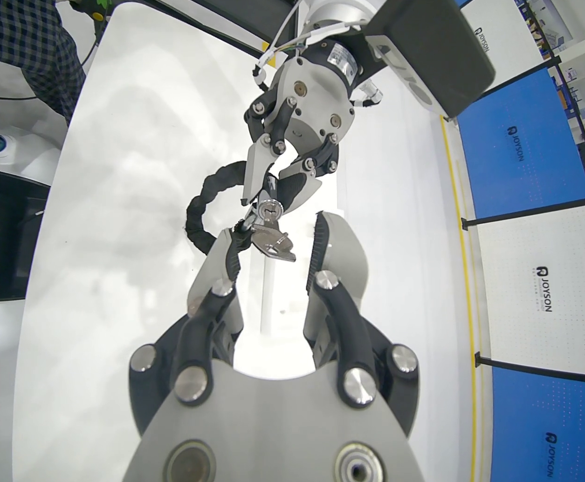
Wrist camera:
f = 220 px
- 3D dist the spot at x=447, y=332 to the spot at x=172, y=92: 2.611 meters
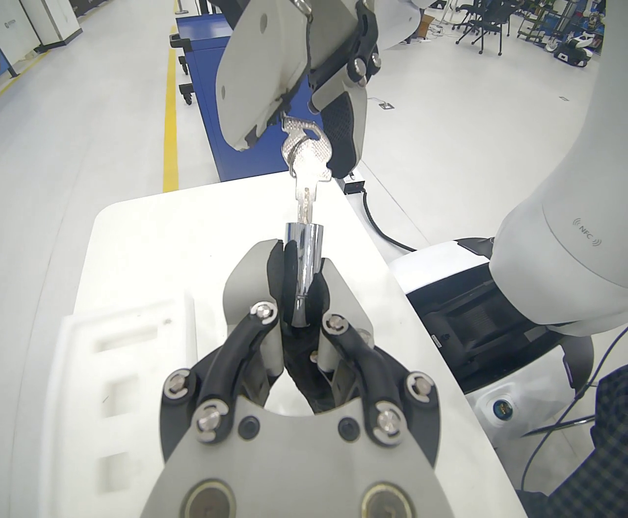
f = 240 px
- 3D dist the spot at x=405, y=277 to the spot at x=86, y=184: 2.035 meters
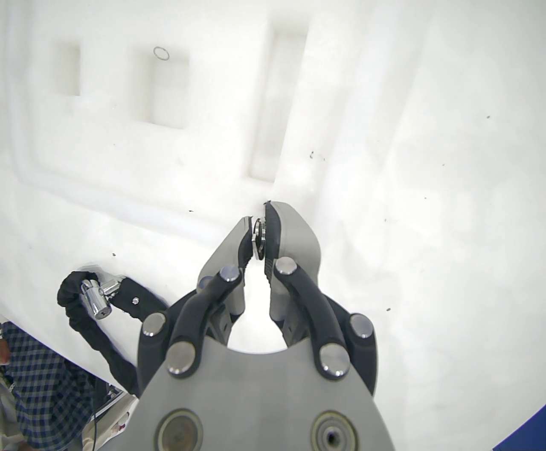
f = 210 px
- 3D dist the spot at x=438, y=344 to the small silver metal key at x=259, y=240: 0.218 meters
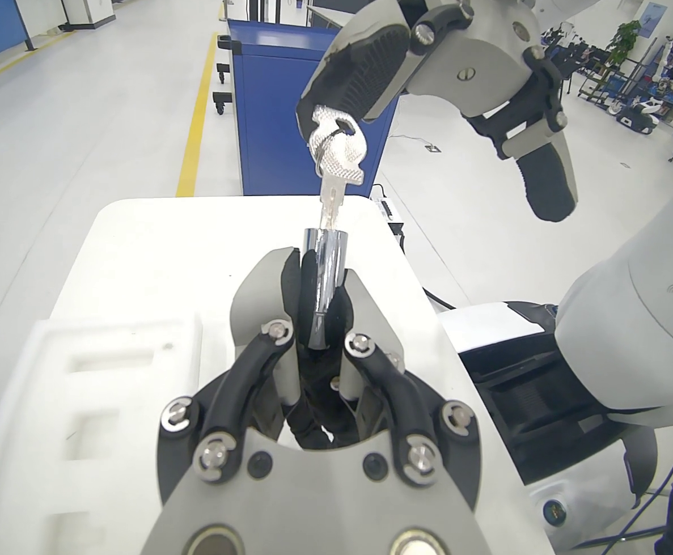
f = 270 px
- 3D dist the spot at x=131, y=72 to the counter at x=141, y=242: 3.541 meters
